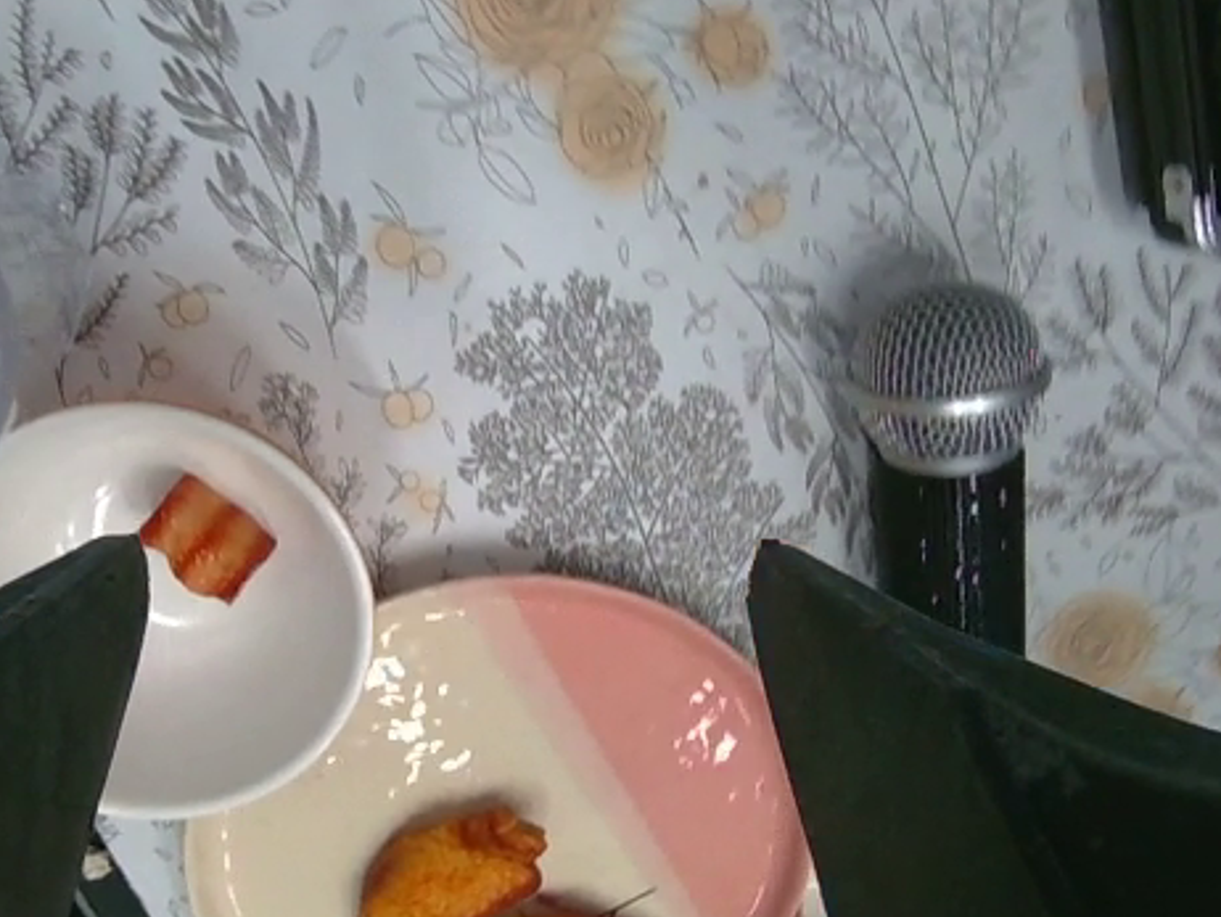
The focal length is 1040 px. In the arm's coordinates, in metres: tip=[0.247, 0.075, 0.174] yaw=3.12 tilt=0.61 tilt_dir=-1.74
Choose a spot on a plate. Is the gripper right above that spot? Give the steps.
Plate: pixel (569, 698)
Spot straight below the gripper: (398, 354)
Error right in the image ≈ 0.053 m
Error up in the image ≈ -0.110 m
Image right, in the arm's axes = (cos(yaw), sin(yaw)) = (cos(3.12), sin(3.12)) = (-1.000, 0.022)
Image up, in the arm's axes = (-sin(yaw), cos(yaw)) = (-0.022, -1.000)
Move = error right × image right + error up × image up = 0.053 × (-1.000, 0.022) + (-0.110) × (-0.022, -1.000) = (-0.051, 0.111) m
Target = tip + move = (0.247, 0.075) + (-0.051, 0.111) = (0.196, 0.186) m
Length of the move = √((-0.051)² + 0.111²) = 0.122 m
Lined up (within 0.02 m)? 0.122 ≥ 0.02, so no
